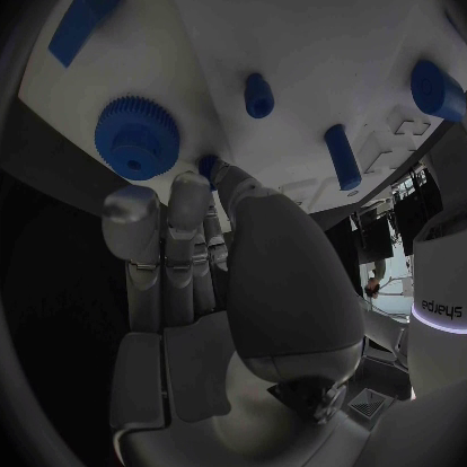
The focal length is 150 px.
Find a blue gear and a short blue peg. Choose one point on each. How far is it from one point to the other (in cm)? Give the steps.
Blue gear: pixel (137, 139), depth ~ 7.2 cm
Short blue peg: pixel (258, 95), depth ~ 5.5 cm
Difference in the image plane ~ 6.9 cm
Depth difference = 7.2 - 5.5 = 1.7 cm
Distance = sqrt(difference in the image plane**2 + depth difference**2) = sqrt(6.9**2 + 1.7**2) = 7.1 cm
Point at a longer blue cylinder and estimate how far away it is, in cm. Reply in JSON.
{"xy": [342, 155], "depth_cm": 8.5}
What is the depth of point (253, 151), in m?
0.113
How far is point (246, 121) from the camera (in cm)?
8.3
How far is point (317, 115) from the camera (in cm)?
8.2
